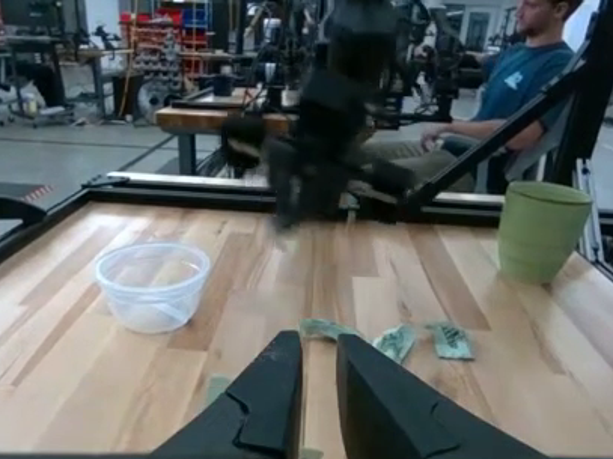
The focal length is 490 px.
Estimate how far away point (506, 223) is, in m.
0.568
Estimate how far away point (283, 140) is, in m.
0.423
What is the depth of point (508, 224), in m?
0.565
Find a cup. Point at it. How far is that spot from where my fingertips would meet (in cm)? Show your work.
Where the fingertips would meet: at (324, 360), depth ≈ 11.0 cm
Cup: at (544, 208), depth ≈ 52.4 cm
Ahead = object depth - fingertip depth = 52.4 - 11.0 = 41.4 cm
Right of the fingertips ≈ 27.6 cm
Down from the fingertips ≈ -9.1 cm
Total distance = √(ahead² + right² + down²) = √(41.4² + 27.6² + (-9.1)²) = 50.6 cm
